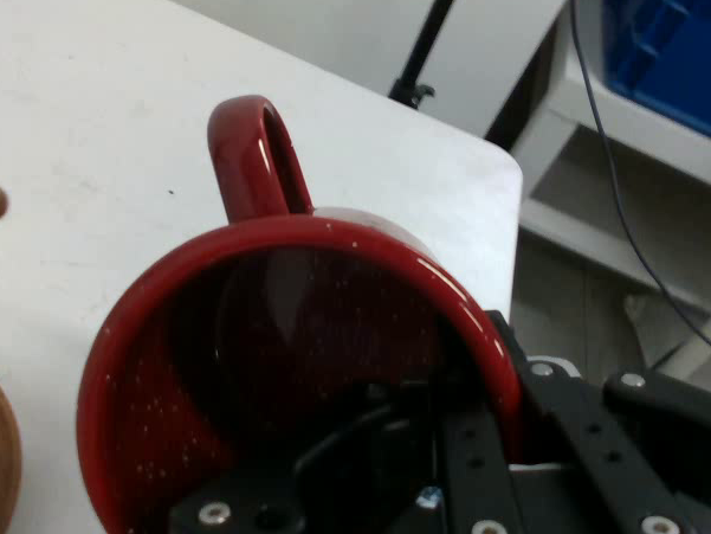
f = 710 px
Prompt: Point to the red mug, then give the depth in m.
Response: (292, 378), 0.210 m

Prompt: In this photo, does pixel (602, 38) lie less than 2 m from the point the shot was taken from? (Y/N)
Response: Y

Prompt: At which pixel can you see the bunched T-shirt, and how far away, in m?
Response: bunched T-shirt not visible

